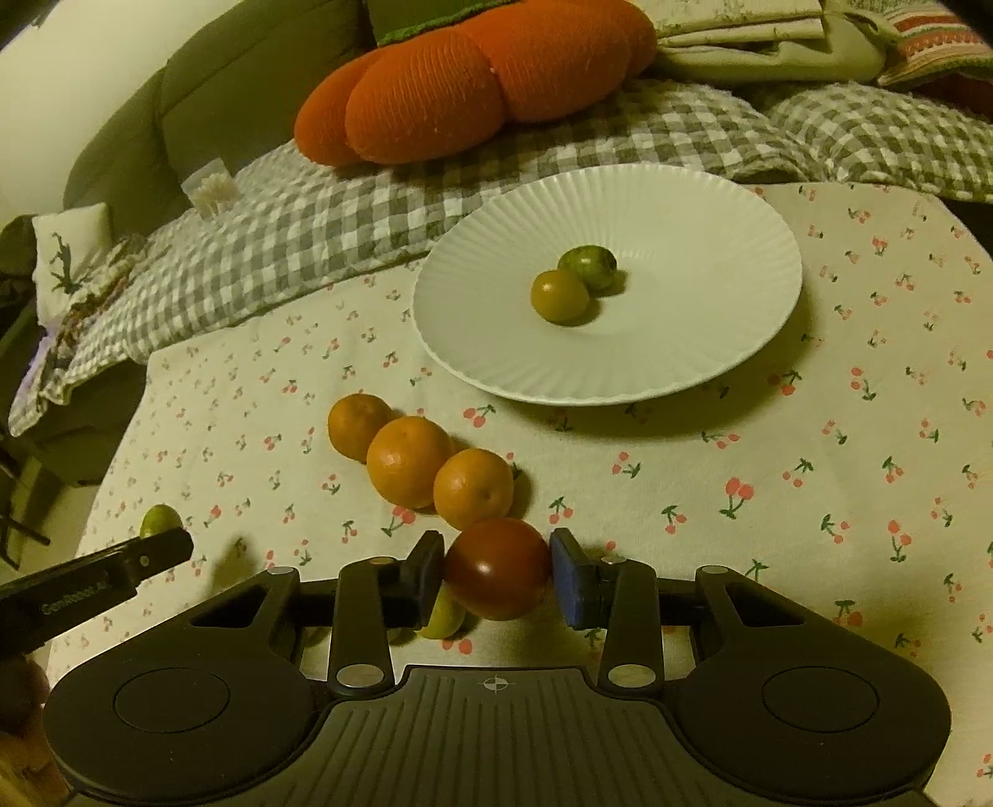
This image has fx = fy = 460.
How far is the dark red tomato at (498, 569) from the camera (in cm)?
13.7
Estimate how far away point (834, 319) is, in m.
0.200
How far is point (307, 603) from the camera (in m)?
0.084
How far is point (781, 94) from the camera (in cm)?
33.3
